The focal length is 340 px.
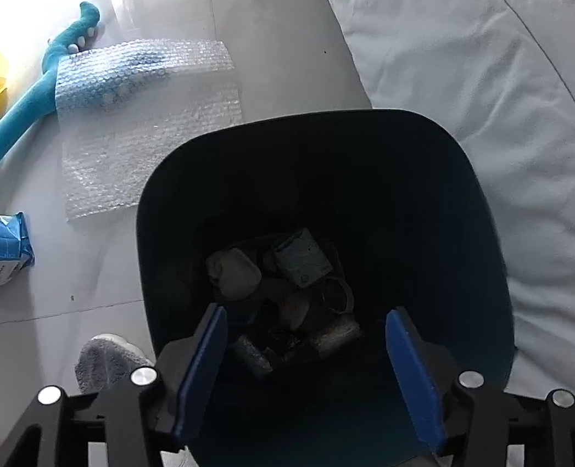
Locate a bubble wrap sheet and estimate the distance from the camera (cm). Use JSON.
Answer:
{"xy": [149, 121], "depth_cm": 46.8}

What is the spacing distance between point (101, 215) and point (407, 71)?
427mm

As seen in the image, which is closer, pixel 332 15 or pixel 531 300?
pixel 531 300

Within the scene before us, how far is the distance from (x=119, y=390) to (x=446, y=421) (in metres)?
0.078

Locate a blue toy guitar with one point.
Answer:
(17, 121)

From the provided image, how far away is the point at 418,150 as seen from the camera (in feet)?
0.746

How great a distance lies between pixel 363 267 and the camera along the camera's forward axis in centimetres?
41.5

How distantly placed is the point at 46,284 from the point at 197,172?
384 millimetres

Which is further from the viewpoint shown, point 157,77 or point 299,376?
point 157,77

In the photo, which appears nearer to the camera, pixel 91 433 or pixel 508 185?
pixel 91 433

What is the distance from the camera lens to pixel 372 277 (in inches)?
15.59

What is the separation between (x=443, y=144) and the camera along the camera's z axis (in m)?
0.212

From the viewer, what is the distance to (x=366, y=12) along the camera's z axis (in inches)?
10.94

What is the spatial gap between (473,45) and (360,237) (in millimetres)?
262

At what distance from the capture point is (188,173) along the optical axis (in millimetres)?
189

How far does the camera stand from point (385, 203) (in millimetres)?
313

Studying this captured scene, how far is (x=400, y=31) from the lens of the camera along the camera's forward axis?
9.48 inches

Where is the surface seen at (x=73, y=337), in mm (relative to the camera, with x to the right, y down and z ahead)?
(-307, 149, 395)

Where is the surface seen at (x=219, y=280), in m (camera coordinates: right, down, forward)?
(-0.080, 0.055, 0.392)

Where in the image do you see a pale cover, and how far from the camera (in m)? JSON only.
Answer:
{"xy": [528, 138], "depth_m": 0.160}

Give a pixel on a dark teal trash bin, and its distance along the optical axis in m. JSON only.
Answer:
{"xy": [418, 170], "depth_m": 0.246}
